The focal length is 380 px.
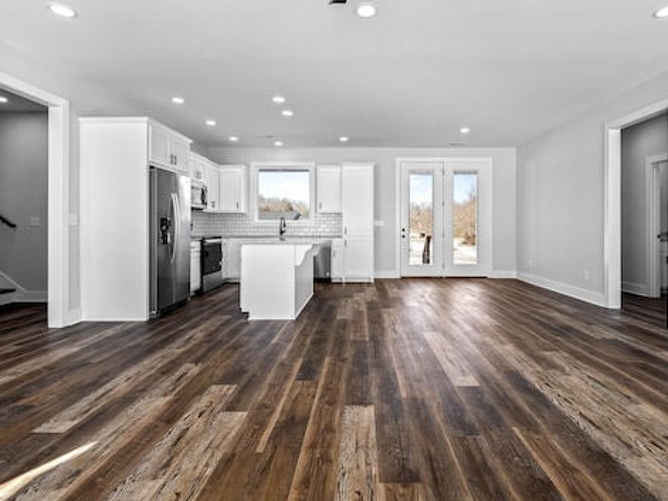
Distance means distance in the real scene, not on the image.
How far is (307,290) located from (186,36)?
128 inches

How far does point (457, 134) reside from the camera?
21.3ft

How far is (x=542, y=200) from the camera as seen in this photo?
649 cm

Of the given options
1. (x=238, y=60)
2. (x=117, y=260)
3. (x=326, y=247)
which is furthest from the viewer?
(x=326, y=247)

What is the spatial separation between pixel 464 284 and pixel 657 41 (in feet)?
15.3

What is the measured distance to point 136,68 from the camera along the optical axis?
4065 millimetres

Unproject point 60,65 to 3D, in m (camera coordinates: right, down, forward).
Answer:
(-2.77, -1.89, 4.08)

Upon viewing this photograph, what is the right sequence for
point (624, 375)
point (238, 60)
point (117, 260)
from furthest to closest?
point (117, 260) → point (238, 60) → point (624, 375)

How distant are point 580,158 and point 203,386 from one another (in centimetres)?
567

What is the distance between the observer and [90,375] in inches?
113

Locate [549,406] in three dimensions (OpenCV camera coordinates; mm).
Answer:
(1221, 875, 2108)

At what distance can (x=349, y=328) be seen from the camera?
13.0ft

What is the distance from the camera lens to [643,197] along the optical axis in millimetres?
5452

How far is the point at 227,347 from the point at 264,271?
1187mm

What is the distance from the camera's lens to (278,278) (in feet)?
14.5

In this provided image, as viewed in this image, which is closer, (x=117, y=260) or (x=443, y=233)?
(x=117, y=260)

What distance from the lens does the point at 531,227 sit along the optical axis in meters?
6.97

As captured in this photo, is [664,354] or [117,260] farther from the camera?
[117,260]

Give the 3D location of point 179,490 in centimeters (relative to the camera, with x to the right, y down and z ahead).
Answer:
(-57, 90, 155)

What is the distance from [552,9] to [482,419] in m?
2.87

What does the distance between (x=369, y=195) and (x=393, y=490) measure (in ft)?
20.5

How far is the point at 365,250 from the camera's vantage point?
24.5ft
